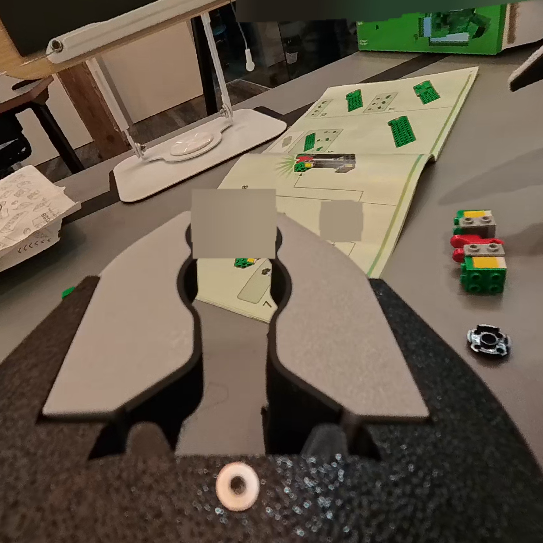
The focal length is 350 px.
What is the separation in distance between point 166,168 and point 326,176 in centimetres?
23.4

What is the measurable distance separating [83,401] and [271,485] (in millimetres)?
36

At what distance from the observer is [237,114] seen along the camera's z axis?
1.705 ft

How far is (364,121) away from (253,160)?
0.133 meters

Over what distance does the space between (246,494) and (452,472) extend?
33 mm

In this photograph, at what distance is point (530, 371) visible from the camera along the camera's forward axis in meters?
0.164

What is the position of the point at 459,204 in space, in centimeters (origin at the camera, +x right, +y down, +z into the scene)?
(12.4, -4.8, 25.1)

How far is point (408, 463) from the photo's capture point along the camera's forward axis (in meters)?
0.062

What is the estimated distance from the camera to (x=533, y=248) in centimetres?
21.0

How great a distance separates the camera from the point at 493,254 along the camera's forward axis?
19.0 centimetres

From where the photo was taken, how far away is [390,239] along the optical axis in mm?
238

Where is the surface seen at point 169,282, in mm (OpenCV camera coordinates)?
(-27, 2, 90)

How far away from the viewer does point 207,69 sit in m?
1.396

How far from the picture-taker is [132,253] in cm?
9.9

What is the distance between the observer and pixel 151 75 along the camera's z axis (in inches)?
127.98

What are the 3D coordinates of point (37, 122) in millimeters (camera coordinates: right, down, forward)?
(-2285, -1463, 3069)
